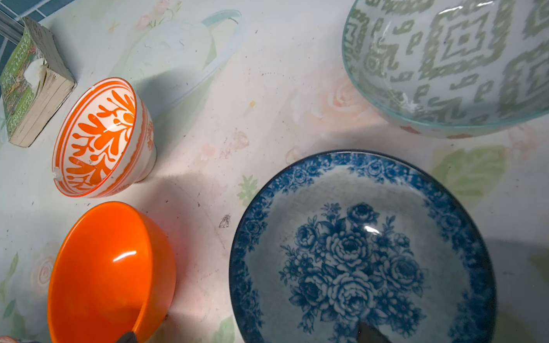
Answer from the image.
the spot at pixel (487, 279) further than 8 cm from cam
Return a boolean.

true

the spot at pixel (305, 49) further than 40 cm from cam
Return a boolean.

false

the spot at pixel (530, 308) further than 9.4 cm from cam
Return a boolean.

true

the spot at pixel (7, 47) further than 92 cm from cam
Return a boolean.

false

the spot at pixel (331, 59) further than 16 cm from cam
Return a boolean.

true

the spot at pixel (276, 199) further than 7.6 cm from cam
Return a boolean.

true

